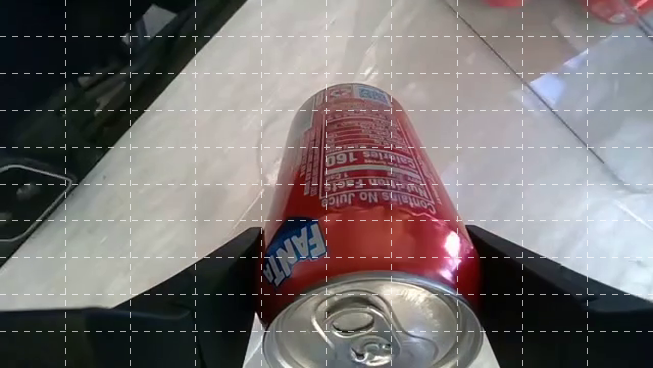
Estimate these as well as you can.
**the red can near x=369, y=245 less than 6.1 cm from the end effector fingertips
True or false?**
True

